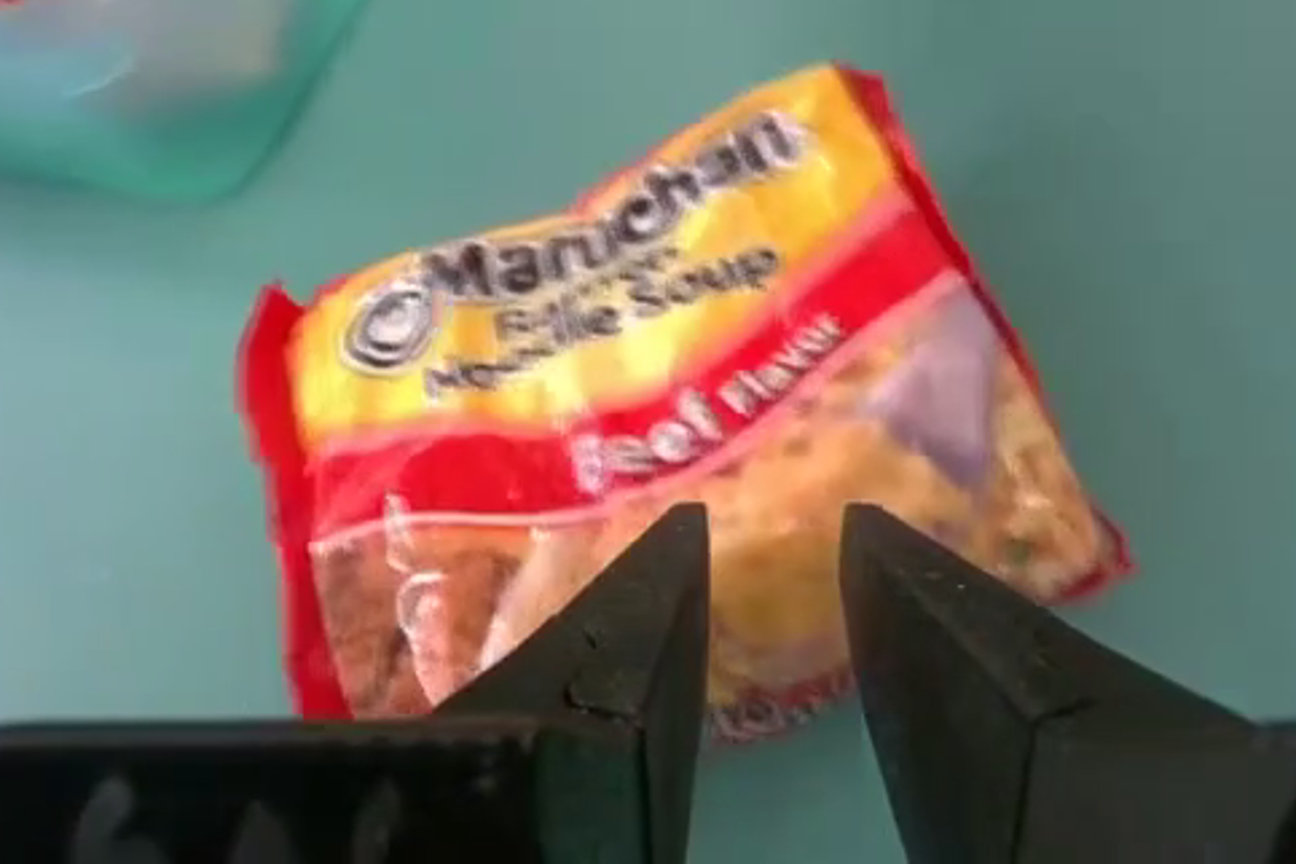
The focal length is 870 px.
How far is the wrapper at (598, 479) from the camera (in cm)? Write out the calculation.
Physical size ≈ 12.3 cm
Opposite edges: (285, 610), (998, 314)
Apparent size = √((998 - 285)² + (610 - 314)²) = 772 px
Depth = focal length · physical size / apparent size = 870 · 12.3 / 772 = 13.9 cm
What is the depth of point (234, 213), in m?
0.222
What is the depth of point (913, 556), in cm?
8.8
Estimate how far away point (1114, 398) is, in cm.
16.6
